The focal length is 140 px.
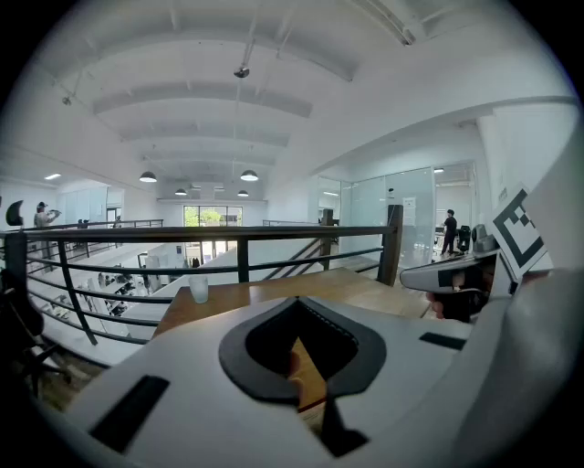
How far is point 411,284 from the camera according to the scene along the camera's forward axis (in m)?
0.132

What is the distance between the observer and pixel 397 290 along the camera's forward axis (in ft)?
1.986

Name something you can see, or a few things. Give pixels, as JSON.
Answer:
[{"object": "glass", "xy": [198, 290]}]

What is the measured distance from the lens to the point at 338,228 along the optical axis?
1030 mm
